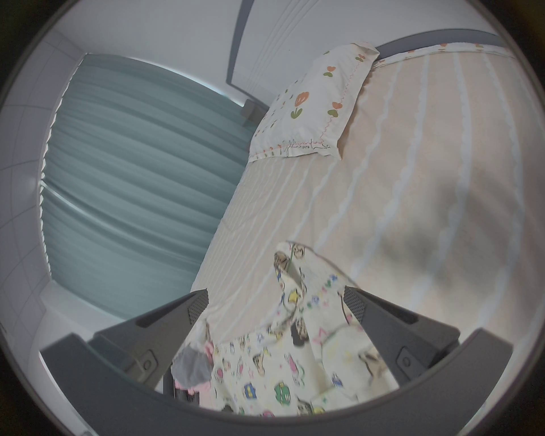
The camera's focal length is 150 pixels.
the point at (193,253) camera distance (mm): 1447
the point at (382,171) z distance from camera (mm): 177
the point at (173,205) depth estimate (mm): 1224
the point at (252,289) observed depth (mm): 356
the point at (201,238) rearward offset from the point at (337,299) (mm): 1278
